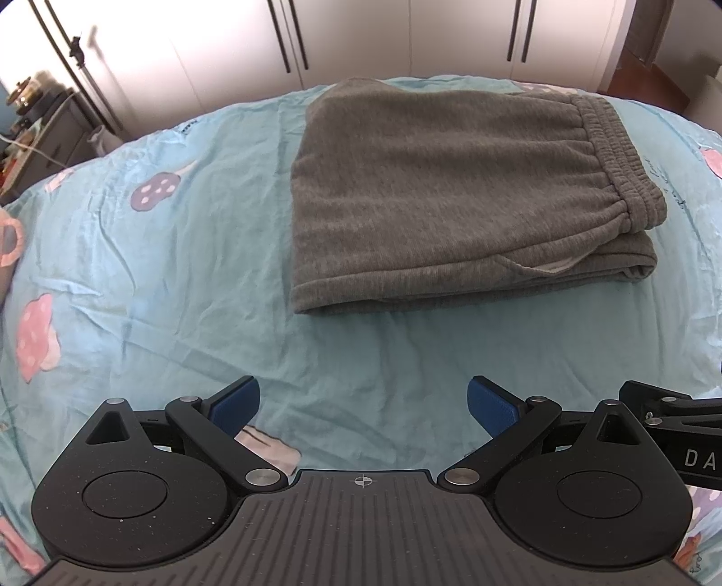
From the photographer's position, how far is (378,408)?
0.884 feet

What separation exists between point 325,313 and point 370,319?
4.2cm

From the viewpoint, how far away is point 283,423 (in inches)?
10.82

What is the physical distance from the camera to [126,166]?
1.479ft

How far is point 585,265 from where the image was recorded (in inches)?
10.03

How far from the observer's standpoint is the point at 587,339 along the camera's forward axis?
0.261m

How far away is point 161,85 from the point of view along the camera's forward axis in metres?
0.991

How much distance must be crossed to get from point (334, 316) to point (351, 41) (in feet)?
3.733

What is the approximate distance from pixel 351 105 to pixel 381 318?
0.201 meters

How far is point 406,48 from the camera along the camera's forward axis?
0.973m

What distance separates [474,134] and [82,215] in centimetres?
60.2

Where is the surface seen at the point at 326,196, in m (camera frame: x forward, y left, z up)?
(0.273, 0.031, 0.087)

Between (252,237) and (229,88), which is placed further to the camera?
(229,88)

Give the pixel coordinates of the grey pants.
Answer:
(451, 194)

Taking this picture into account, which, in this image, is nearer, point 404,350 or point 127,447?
point 127,447

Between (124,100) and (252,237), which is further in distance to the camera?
(124,100)

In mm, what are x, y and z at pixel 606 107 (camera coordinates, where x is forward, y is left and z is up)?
(256, -270, 215)

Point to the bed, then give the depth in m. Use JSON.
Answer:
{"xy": [158, 271], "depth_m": 0.354}

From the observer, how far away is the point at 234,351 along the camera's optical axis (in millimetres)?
307
